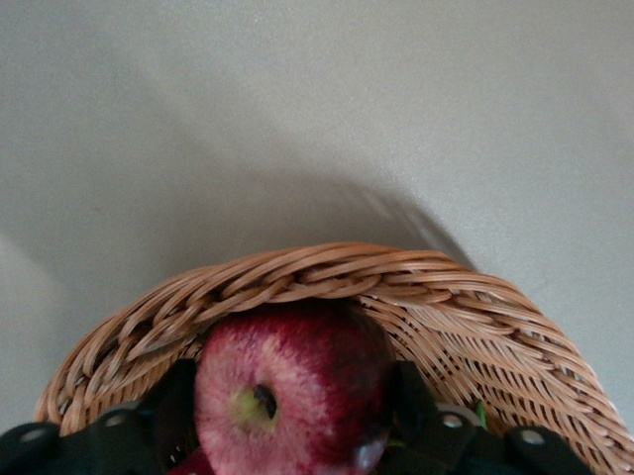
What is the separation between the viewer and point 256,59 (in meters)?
0.162

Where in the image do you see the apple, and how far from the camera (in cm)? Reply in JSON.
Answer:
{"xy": [287, 386], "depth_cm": 11.9}

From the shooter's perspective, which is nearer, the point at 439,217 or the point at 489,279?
the point at 489,279

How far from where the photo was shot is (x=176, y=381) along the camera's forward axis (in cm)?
13.4

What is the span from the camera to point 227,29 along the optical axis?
15.7cm

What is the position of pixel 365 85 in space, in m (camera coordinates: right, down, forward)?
(0.020, -0.069, 0.168)

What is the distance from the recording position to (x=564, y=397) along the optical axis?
0.152 m

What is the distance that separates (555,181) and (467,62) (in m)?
0.074

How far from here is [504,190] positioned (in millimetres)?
188

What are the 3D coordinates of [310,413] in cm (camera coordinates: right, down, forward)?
(-0.3, 5.2, 11.6)

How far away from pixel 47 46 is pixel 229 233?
0.106m

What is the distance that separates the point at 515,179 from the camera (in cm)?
18.7

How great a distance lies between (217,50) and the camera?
6.28 inches

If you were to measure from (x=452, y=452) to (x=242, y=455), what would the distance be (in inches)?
2.63

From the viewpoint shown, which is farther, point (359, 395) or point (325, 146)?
point (325, 146)

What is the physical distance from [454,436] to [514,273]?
0.418 feet

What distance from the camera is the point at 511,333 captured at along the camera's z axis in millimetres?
142

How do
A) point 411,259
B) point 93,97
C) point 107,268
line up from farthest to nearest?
point 107,268, point 93,97, point 411,259
